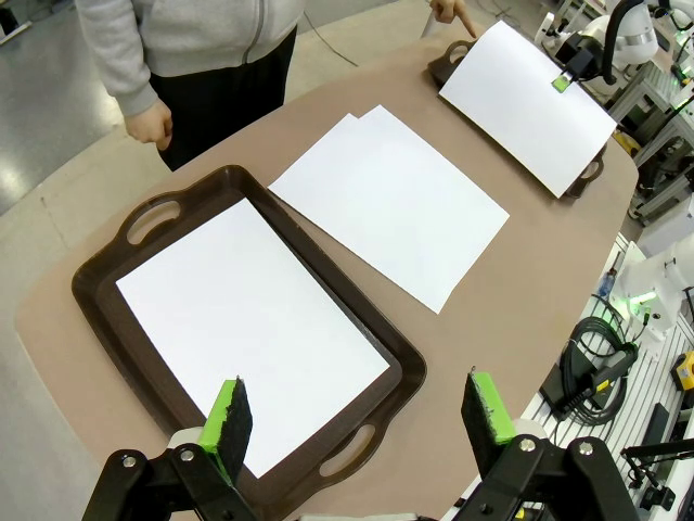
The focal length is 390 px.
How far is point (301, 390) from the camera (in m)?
0.444
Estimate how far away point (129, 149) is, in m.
1.509
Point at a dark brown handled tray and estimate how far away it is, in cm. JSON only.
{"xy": [273, 494], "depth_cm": 39.1}
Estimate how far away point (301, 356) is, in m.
0.460
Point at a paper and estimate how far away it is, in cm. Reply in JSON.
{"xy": [225, 303], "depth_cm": 46.4}
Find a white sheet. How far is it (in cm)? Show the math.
Position in the image: (372, 183)
Opposite edges: (318, 142), (475, 259)
Apparent size = √((475 - 318)² + (259 - 142)²) = 196 px
Real size ≈ 30.2 cm
Distance from the camera = focal length · real size / apparent size = 390 · 30.2 / 196 = 60.1 cm
